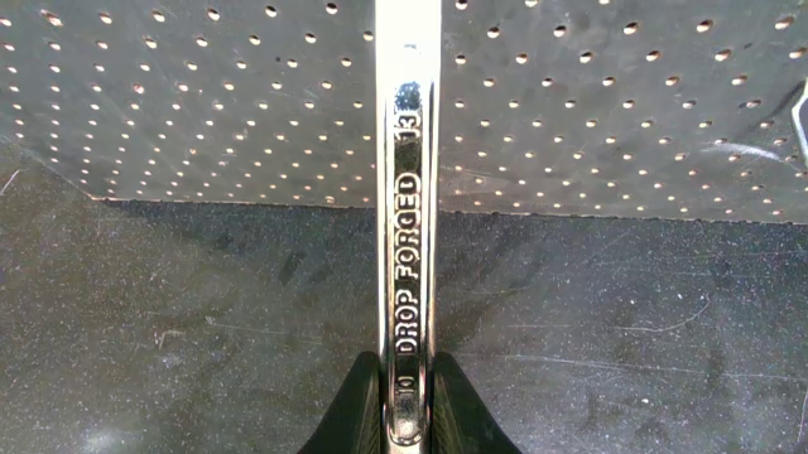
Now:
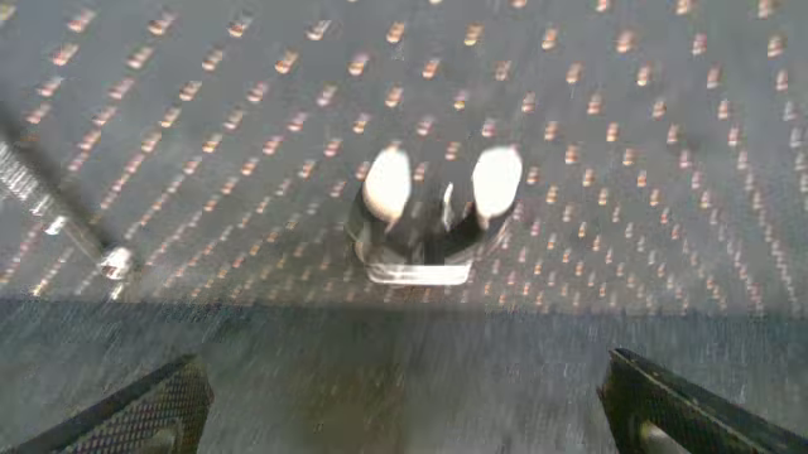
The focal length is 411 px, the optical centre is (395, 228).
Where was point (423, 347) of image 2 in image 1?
[725, 264]
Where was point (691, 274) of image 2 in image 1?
out of view
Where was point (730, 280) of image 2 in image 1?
out of view
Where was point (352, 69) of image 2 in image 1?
out of view
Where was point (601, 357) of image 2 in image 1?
out of view
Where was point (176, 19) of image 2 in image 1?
out of view
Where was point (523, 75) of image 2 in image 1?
out of view
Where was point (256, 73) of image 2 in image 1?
out of view
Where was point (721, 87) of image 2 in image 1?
out of view
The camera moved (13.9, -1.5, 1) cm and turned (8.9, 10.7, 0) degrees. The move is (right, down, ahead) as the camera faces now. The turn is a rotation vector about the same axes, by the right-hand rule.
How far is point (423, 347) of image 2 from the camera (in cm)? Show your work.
In image 1: (725, 264)
Lens distortion: small
Corrected for the turn = (725, 264) rotated by (-8.9, -10.7, 0) degrees = (620, 322)
Shift in x = 620 - 423 = 197 px
Pixels from centre = 620 - 395 = 225 px
Depth = (focal length * move right - pixels from centre * move ahead) / shift = (411 * 13.9 - 225 * 1) / 197 = (5712.9 - 225) / 197 = 5487.9 / 197 = 27.9 cm
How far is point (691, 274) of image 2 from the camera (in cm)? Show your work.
In image 1: out of view, so can't triangulate
Estimated depth ≈ 24.4 cm
